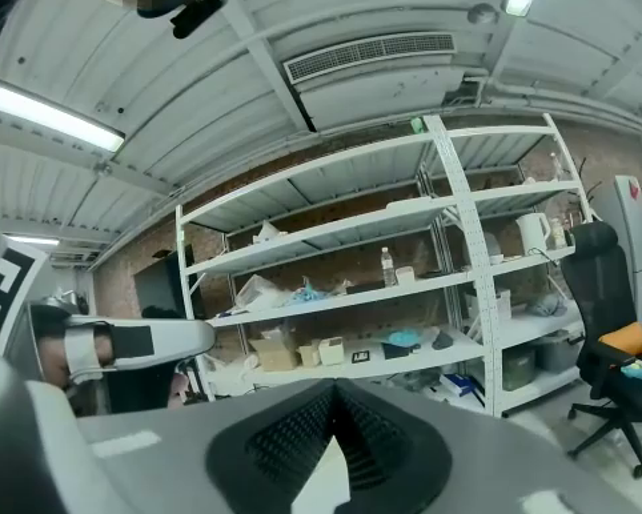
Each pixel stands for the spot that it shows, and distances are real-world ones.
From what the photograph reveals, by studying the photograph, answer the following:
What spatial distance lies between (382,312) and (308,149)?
1666 millimetres

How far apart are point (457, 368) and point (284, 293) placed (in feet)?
4.723

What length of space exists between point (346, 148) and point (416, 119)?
82.0cm

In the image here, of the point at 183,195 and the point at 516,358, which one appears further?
the point at 183,195

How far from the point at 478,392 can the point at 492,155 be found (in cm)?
169.4

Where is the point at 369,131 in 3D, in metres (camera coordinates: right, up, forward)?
(0.435, 1.188, 1.716)

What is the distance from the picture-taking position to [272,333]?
113.7cm

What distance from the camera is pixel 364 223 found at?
1.039 meters

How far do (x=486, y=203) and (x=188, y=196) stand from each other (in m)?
2.892

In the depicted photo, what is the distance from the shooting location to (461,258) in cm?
135.1

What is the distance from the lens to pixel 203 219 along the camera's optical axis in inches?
59.97

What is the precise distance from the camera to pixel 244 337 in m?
1.830

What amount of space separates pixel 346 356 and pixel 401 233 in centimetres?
102.0

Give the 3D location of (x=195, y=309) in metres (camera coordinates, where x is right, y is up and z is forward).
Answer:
(-1.041, -0.409, 1.479)

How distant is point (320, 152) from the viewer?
72.78 inches

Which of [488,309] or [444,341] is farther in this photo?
[444,341]

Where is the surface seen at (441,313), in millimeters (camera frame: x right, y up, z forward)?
(948, -432, 1378)

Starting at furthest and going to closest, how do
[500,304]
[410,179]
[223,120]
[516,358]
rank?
[223,120]
[410,179]
[500,304]
[516,358]

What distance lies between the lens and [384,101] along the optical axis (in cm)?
142.0

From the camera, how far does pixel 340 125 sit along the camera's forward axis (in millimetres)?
1663

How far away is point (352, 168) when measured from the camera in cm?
129.1

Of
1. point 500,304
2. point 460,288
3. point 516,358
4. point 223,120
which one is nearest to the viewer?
point 516,358

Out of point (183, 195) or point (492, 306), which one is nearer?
point (492, 306)
